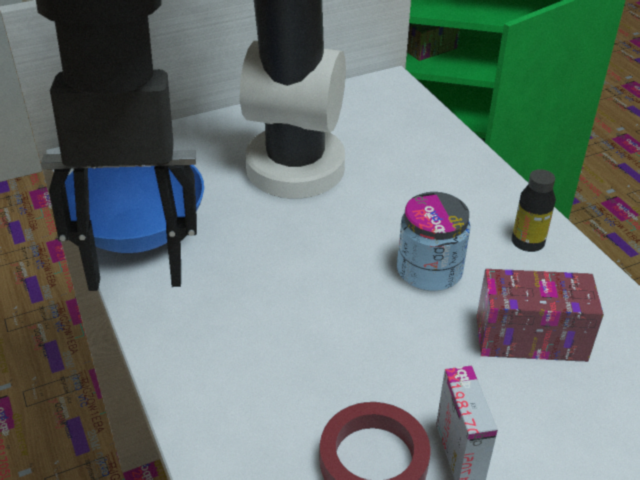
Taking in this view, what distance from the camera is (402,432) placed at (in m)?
0.835

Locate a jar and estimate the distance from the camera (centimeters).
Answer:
(433, 241), 95.2 centimeters

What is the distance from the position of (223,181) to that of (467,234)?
1.228ft

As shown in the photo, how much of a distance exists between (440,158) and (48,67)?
567 mm

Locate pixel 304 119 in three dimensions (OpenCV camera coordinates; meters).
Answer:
(-0.020, -0.154, 1.069)

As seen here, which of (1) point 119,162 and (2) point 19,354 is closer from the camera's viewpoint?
(1) point 119,162

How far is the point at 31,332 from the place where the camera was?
6.791ft

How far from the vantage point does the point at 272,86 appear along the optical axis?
105.2cm

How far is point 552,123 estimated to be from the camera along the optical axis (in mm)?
1958

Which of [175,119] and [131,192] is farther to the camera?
[175,119]

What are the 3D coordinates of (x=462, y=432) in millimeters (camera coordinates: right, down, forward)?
(130, 176, 763)

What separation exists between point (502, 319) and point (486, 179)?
33.7 cm

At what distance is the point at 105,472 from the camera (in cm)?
176.9

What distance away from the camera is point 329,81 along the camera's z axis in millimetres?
1038

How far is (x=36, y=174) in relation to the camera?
256.4 cm

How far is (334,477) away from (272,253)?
0.349 metres

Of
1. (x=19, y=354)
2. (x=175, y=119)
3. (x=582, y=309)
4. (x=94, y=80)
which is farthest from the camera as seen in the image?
(x=19, y=354)

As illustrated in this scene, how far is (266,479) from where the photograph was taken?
808 mm
